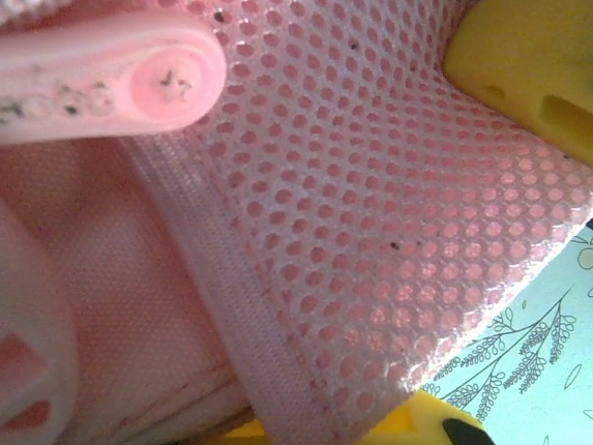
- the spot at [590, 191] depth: 61 mm.
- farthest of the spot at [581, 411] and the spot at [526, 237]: The spot at [581, 411].
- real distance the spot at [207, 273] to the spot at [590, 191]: 60 mm.
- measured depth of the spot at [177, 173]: 61 mm.
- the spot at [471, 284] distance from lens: 61 mm.
